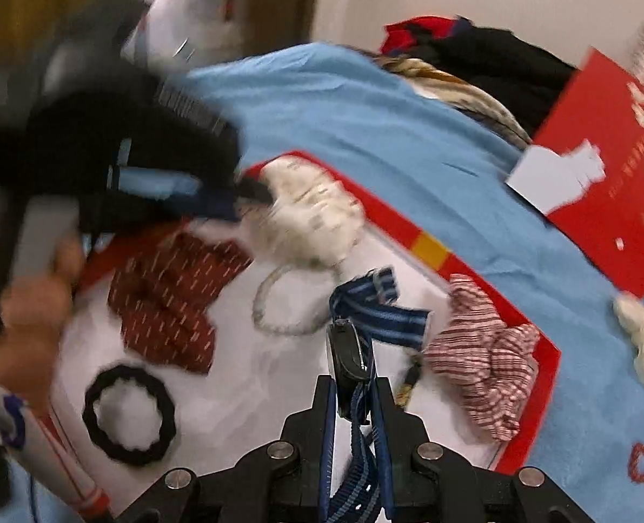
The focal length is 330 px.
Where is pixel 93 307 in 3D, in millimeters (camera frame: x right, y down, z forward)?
(-152, 25, 182)

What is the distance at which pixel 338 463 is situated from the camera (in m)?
0.15

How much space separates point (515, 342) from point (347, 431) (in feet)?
0.37

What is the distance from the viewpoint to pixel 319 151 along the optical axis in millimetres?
340

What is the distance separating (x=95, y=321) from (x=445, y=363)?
0.22m

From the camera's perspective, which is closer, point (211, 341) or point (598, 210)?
point (211, 341)

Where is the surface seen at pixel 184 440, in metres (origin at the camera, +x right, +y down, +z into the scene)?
(-0.072, 0.088, 0.141)

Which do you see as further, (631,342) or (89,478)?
(631,342)

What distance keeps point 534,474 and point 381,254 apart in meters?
0.20

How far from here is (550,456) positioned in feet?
0.50

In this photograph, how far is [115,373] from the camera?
0.15 m

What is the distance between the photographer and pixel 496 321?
180 mm

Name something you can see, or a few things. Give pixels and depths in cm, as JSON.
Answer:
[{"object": "blue striped watch", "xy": [351, 354], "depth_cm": 12.1}, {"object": "red tray", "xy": [544, 360], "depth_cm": 18.6}]

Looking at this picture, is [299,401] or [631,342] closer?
[299,401]

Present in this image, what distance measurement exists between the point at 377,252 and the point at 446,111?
0.33 meters

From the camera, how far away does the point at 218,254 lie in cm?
19.1

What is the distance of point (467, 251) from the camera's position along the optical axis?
269 mm

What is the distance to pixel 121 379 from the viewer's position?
0.499 feet
